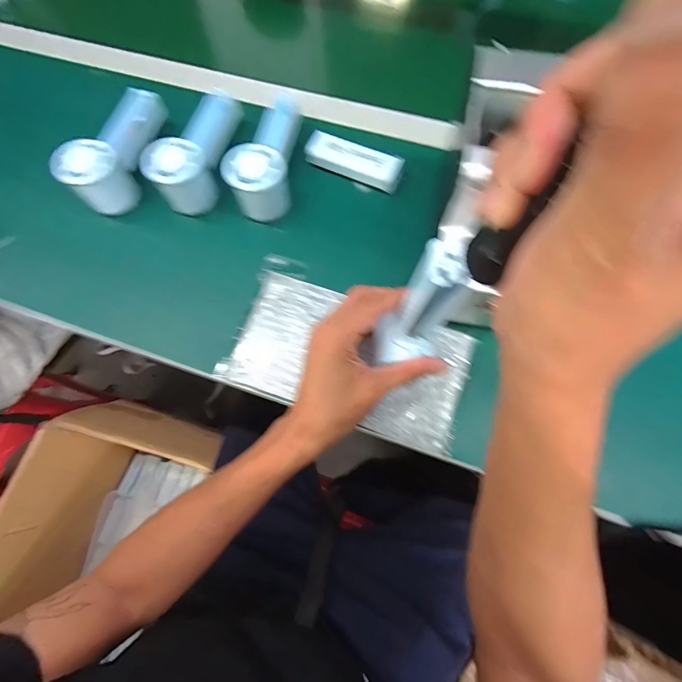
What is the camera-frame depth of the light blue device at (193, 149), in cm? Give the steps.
Edge pixels: (153, 185), (242, 107)
Actual size across the line of sight ≈ 13.4 cm
Size in pixels = √((242 − 153)² + (185 − 107)²) = 118 px
Focal length ≈ 370 px
Depth = focal length × actual size ÷ size in pixels = 370 × 13.4 ÷ 118 = 42.0 cm
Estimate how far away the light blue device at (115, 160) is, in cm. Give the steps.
Edge pixels: (56, 180), (158, 94)
Actual size across the line of sight ≈ 15.5 cm
Size in pixels = √((158 − 56)² + (180 − 94)²) = 133 px
Depth = focal length × actual size ÷ size in pixels = 370 × 15.5 ÷ 133 = 43.1 cm
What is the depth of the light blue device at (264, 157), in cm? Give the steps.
Edge pixels: (280, 93), (264, 223)
Actual size across the line of sight ≈ 14.8 cm
Size in pixels = √((280 − 264)² + (223 − 93)²) = 131 px
Depth = focal length × actual size ÷ size in pixels = 370 × 14.8 ÷ 131 = 41.8 cm
